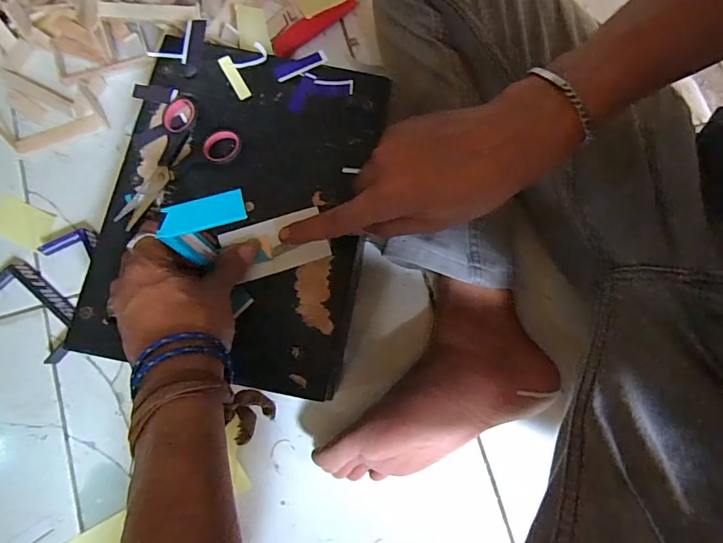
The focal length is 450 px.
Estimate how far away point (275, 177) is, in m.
0.36
